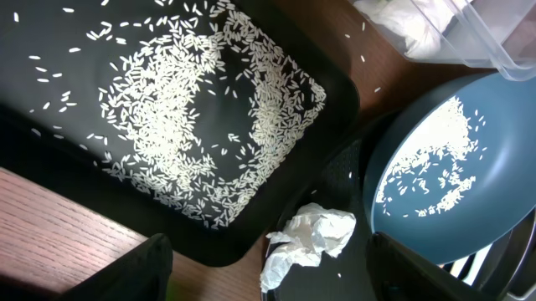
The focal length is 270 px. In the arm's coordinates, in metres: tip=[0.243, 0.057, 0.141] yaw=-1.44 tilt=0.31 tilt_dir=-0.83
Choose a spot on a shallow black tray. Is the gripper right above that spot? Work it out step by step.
Shallow black tray: at (47, 160)
Spot straight below the gripper: (223, 143)
Offset right in the picture ≈ -0.129 m
Offset up in the picture ≈ -0.003 m
Picture right, in the arm's axes = (cos(yaw), sin(yaw)) = (cos(-1.44), sin(-1.44)) = (0.130, -0.991)
Picture up, in the arm's axes = (-sin(yaw), cos(yaw)) = (0.991, 0.130)
Move = offset right · picture right + offset up · picture up = -0.129 · (0.130, -0.991) + (-0.003) · (0.991, 0.130) = (-0.020, 0.127) m
New position = tip + move = (0.243, 0.057) + (-0.020, 0.127) = (0.223, 0.184) m
Distance to move = √((-0.020)² + 0.127²) = 0.129 m
Lined up (within 0.02 m)? 0.129 ≥ 0.02, so no
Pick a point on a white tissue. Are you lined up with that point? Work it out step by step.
White tissue: at (316, 232)
Spot straight below the gripper: (223, 143)
Offset right in the picture ≈ 0.076 m
Offset up in the picture ≈ -0.079 m
Picture right, in the arm's axes = (cos(yaw), sin(yaw)) = (cos(-1.44), sin(-1.44)) = (0.130, -0.991)
Picture up, in the arm's axes = (-sin(yaw), cos(yaw)) = (0.991, 0.130)
Move = offset right · picture right + offset up · picture up = 0.076 · (0.130, -0.991) + (-0.079) · (0.991, 0.130) = (-0.068, -0.086) m
New position = tip + move = (0.243, 0.057) + (-0.068, -0.086) = (0.175, -0.029) m
Distance to move = √((-0.068)² + (-0.086)²) = 0.110 m
Lined up (within 0.02 m)? 0.110 ≥ 0.02, so no
